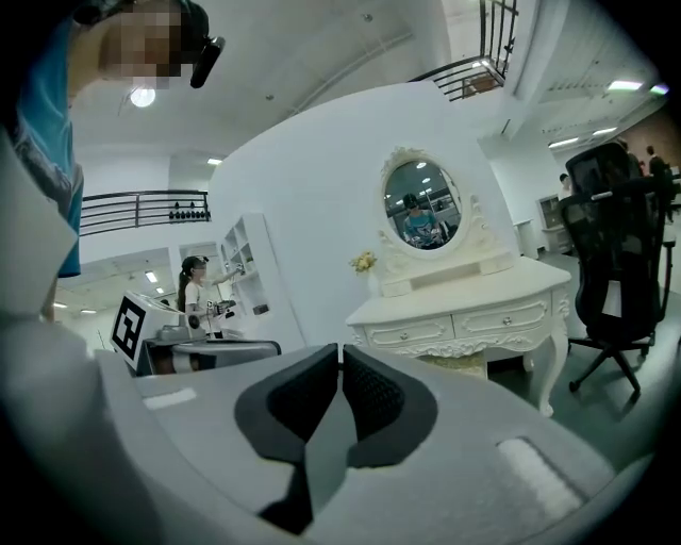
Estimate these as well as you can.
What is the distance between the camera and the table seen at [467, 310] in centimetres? 48.7 centimeters
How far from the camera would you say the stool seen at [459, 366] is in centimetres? 58.2 centimeters
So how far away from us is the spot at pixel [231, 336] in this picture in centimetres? 148.5 centimeters
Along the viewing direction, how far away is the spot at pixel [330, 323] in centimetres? 142.0 centimeters
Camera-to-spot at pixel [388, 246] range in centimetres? 99.1 centimeters
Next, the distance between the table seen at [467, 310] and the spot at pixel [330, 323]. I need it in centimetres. 113.8 centimeters
